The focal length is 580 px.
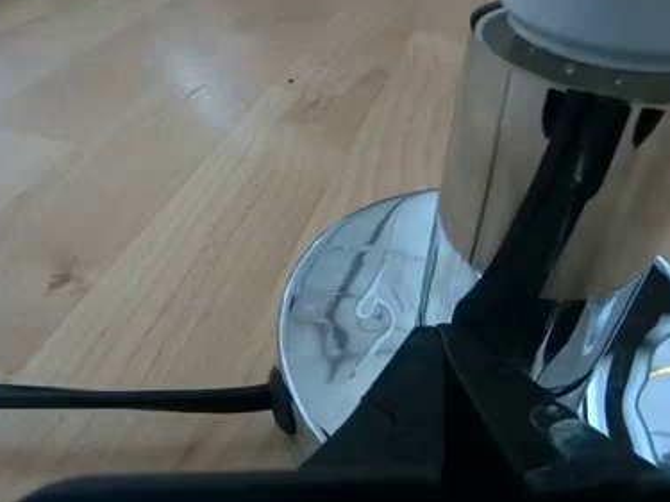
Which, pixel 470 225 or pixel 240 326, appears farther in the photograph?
pixel 240 326

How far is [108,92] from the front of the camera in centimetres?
23.3

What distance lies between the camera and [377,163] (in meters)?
0.200

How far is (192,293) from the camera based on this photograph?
0.151 meters

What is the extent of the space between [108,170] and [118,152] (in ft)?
0.034

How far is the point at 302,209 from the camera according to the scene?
0.589 ft

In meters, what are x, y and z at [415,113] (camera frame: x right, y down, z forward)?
(0.032, -0.055, 0.228)

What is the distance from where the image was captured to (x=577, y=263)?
0.093 metres

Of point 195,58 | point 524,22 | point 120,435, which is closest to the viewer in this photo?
point 524,22

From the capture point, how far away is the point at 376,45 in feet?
0.915

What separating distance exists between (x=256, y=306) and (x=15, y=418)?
0.183 ft

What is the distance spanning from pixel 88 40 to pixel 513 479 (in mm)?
274

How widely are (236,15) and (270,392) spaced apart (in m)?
0.237

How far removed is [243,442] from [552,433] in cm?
7.2

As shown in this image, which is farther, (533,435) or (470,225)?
(470,225)

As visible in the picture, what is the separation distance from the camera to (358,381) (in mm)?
111

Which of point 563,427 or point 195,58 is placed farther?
point 195,58

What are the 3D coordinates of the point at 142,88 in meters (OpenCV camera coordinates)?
(-0.076, -0.064, 0.237)

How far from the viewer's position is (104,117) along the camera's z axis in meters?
0.218

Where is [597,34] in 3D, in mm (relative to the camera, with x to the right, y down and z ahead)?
(36, -29, 75)

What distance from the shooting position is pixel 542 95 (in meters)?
0.079

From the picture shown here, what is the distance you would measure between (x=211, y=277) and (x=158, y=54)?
0.483 ft

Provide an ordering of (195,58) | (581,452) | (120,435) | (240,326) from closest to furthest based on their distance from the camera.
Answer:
(581,452)
(120,435)
(240,326)
(195,58)
